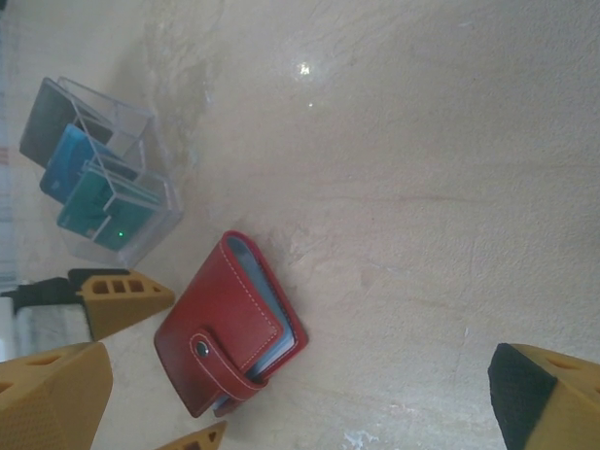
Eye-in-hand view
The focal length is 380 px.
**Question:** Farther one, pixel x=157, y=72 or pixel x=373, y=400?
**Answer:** Pixel x=157, y=72.

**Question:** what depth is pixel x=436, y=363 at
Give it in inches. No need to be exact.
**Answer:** Approx. 6 in.

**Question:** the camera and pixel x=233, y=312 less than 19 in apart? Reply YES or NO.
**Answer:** YES.

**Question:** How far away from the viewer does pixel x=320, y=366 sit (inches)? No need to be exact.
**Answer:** Approx. 8 in.

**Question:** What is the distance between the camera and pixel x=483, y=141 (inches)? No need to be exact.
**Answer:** Approx. 6 in.

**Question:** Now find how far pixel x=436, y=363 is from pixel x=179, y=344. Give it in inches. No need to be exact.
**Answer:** Approx. 6 in.

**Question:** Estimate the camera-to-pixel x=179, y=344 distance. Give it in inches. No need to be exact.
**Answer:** Approx. 9 in.

